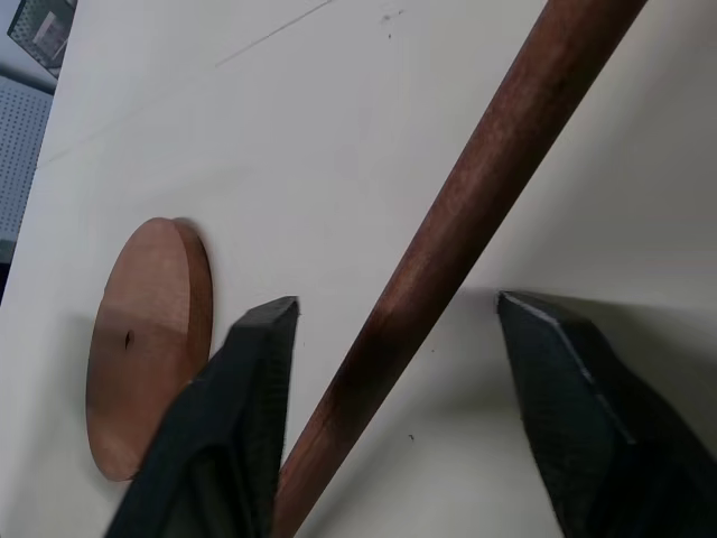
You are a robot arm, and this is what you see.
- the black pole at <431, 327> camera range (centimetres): Not found
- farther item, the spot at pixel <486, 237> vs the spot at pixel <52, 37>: spot at pixel <52, 37>
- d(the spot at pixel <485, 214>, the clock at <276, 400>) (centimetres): No clock visible
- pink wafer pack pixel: No pink wafer pack in this image
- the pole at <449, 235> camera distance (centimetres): 8.3
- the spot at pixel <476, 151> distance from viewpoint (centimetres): 8.0
